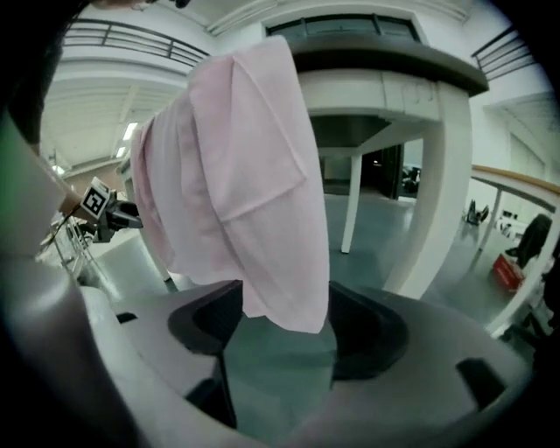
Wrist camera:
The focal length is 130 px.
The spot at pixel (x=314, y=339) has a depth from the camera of 40.2 centimeters.
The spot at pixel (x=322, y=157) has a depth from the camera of 248.6 centimeters.
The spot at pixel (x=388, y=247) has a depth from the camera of 84.5 centimeters.
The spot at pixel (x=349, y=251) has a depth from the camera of 83.2 centimeters.
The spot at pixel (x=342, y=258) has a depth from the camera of 77.6 centimeters.
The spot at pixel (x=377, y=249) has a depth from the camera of 82.1 centimeters.
